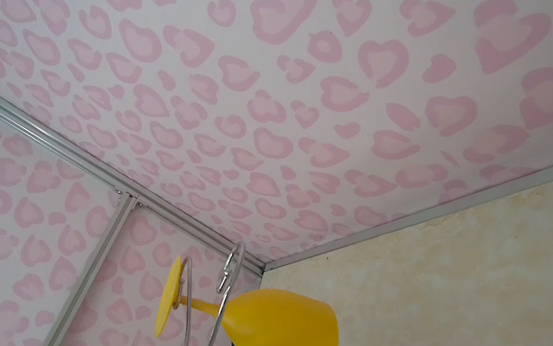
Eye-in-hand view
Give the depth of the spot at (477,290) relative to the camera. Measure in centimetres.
49.7 centimetres

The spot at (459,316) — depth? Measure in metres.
0.495 metres

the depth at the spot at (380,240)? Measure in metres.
0.682 metres

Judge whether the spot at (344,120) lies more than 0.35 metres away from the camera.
yep

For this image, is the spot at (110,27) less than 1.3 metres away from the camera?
yep

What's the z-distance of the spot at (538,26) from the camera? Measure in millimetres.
418 millimetres

